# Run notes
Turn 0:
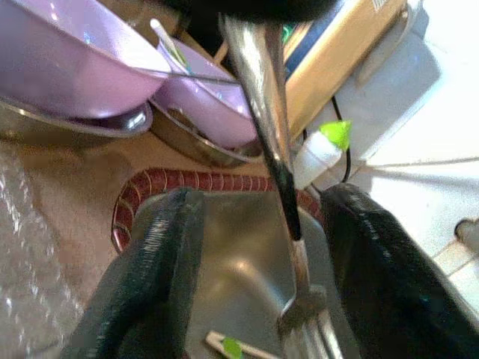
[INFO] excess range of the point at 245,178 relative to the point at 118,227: 0.18 metres
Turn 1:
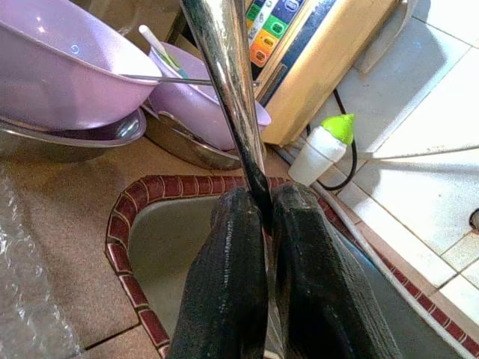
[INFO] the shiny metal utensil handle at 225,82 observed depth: 0.08 metres
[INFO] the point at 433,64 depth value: 0.42 metres
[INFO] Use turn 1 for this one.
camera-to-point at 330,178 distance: 0.47 metres
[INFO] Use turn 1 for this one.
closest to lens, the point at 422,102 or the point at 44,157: The point at 44,157
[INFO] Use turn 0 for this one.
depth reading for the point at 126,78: 0.16 metres
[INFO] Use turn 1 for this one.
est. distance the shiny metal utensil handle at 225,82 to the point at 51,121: 0.11 metres
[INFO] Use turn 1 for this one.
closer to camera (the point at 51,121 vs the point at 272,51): The point at 51,121
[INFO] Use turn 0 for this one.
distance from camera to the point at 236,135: 0.28 metres
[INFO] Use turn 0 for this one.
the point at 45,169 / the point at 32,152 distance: 0.01 metres
